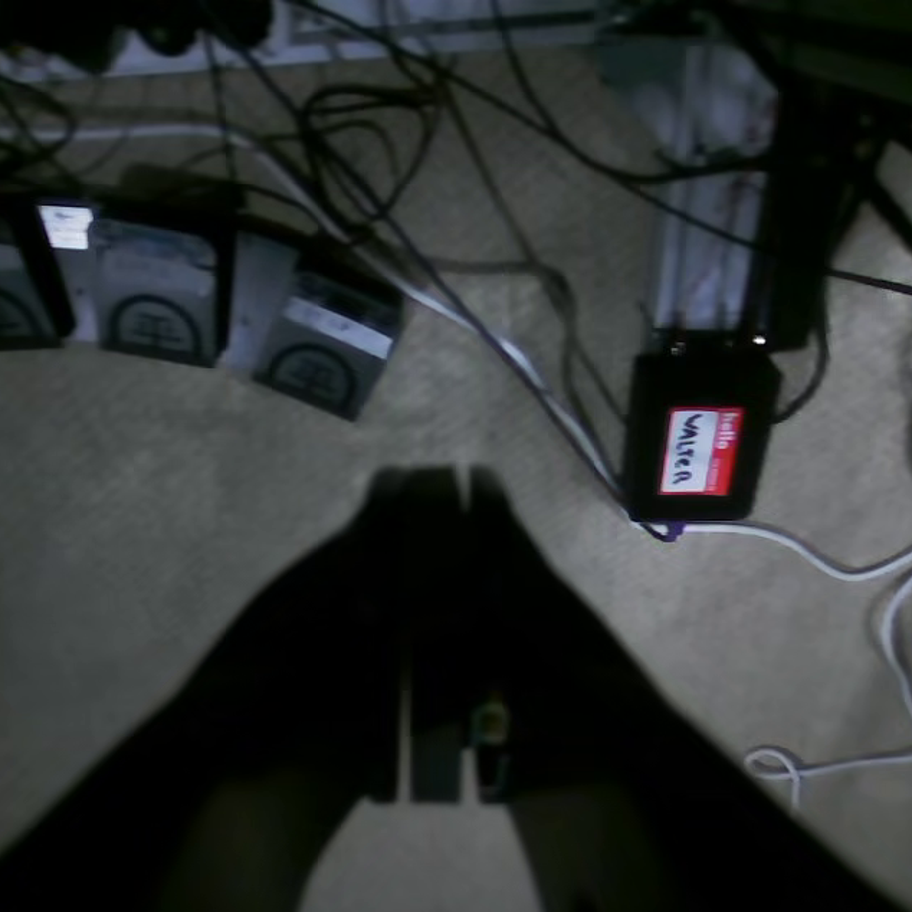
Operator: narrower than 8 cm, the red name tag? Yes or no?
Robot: yes
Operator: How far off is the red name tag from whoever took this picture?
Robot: around 57.4 cm
